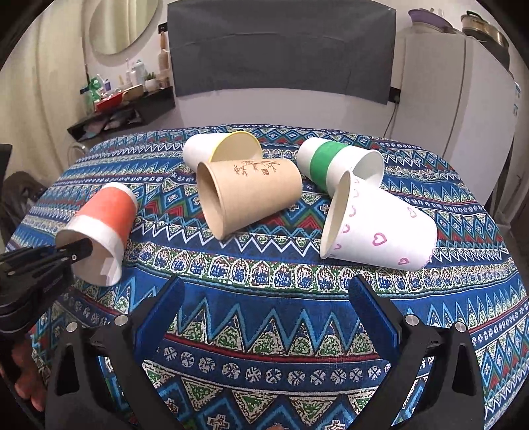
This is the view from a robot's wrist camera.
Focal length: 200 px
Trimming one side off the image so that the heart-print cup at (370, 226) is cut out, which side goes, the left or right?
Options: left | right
right
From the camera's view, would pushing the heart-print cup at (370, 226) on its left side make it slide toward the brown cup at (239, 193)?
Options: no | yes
no
